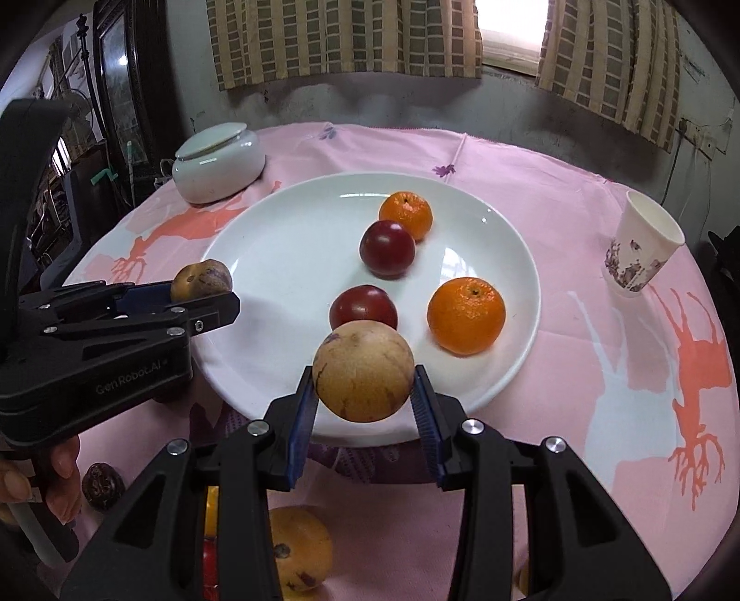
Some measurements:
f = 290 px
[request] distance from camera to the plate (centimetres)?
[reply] ~23.9 cm
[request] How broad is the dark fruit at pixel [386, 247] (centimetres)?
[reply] ~3.9 cm
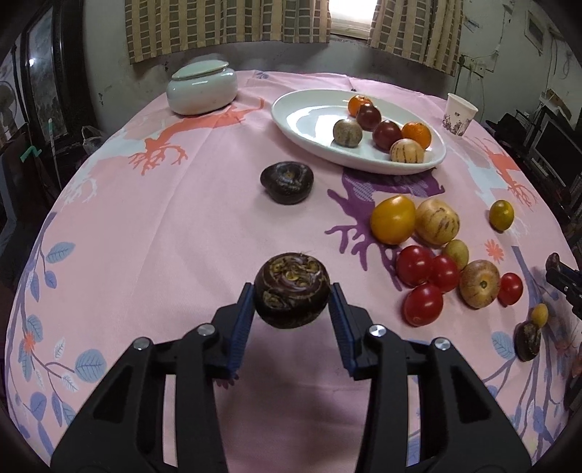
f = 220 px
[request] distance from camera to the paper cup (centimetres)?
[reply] ~29.6 cm
